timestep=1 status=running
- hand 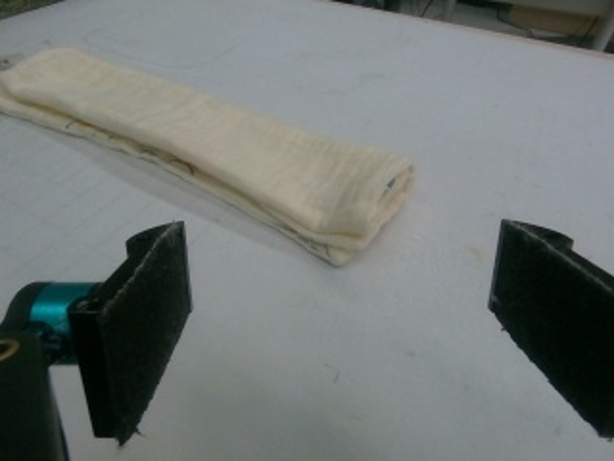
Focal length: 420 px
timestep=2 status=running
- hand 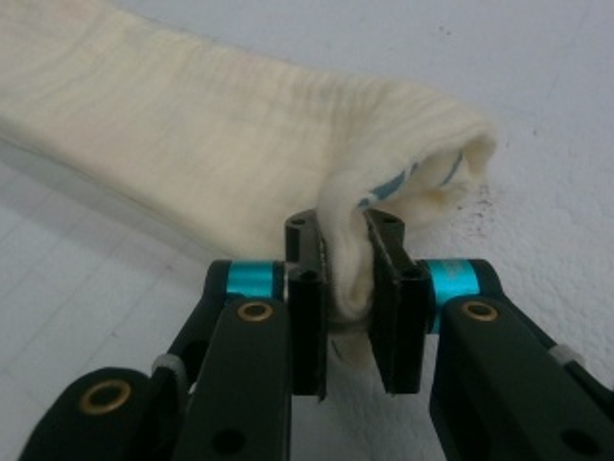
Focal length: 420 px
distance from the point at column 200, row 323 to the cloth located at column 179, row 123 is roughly 8.3 centimetres
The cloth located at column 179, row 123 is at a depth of 13.2 centimetres.
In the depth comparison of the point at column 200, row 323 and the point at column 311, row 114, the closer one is the point at column 200, row 323.
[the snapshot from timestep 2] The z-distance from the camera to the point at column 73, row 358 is 11.1 centimetres.
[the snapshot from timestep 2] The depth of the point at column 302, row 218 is 9.4 centimetres.
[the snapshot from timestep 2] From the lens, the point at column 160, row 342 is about 11.1 centimetres away.
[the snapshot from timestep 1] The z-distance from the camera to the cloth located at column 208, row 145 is 23.4 centimetres.
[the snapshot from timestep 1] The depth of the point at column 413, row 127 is 28.8 centimetres.
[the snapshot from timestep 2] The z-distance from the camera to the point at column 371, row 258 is 8.7 centimetres.
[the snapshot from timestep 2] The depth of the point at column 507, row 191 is 12.4 centimetres.
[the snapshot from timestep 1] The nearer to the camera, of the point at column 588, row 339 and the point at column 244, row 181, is the point at column 588, row 339.
